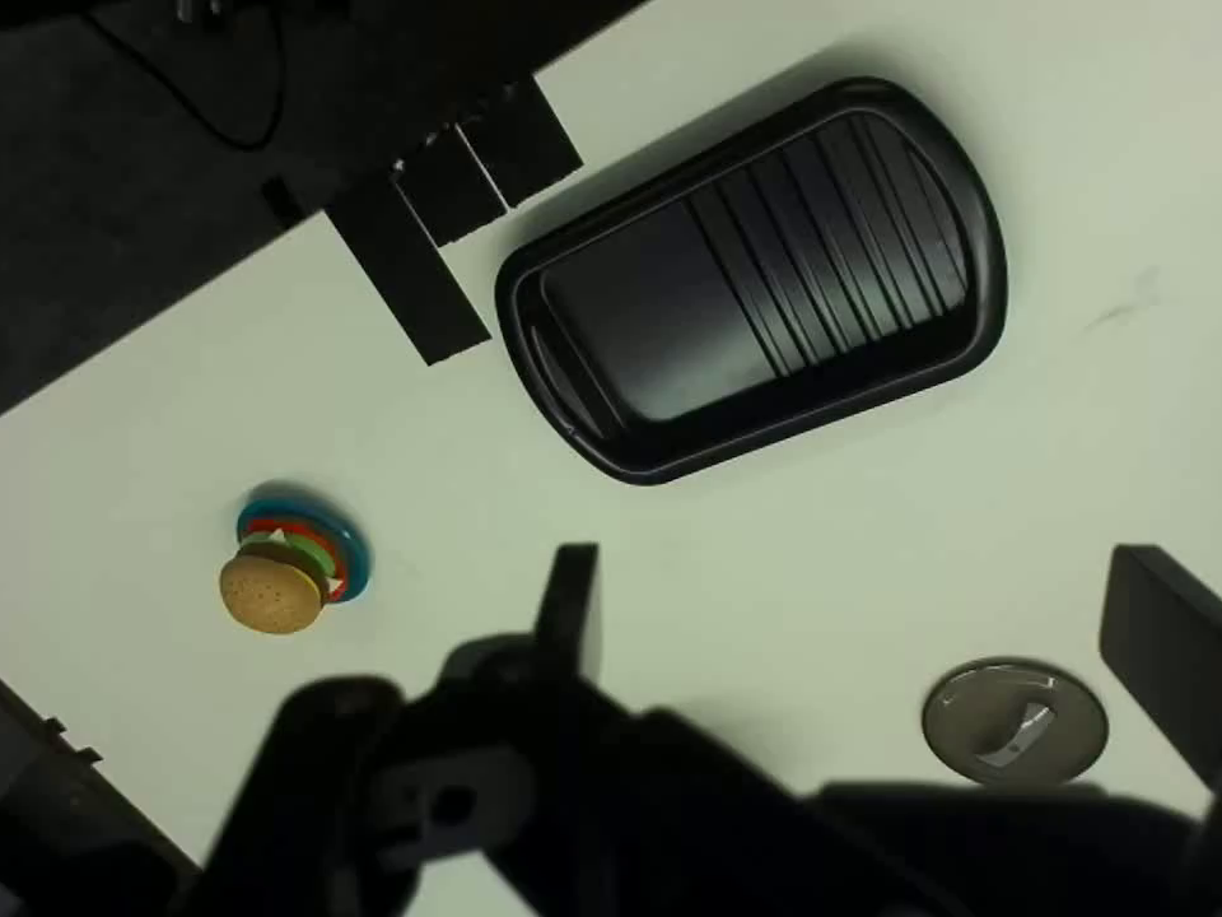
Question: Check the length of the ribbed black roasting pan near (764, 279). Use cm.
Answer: 25.7 centimeters

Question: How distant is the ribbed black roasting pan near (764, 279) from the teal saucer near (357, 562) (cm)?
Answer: 36.2 centimeters

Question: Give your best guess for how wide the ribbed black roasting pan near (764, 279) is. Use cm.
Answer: 15.3 centimeters

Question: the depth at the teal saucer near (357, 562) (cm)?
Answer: 66.0 centimeters

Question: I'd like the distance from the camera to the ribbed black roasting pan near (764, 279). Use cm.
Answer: 48.4 centimeters

